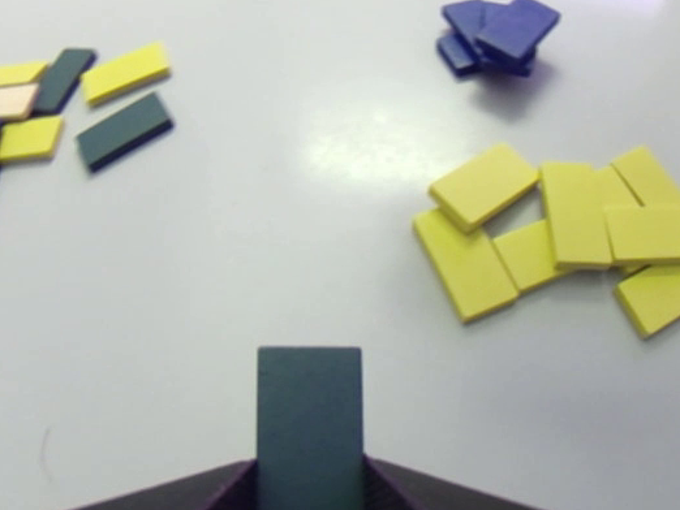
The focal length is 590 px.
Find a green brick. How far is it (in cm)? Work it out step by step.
Location: (310, 439)
Edge pixels: (257, 457), (365, 457)
Size in pixels = 365 - 257 = 108 px
Real size ~ 2.6 cm
Depth = focal length * real size / size in pixels = 590 * 2.6 / 108 = 14.2 cm
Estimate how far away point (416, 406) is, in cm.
18.6
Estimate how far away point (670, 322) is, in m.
0.179
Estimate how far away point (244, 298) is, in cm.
20.7
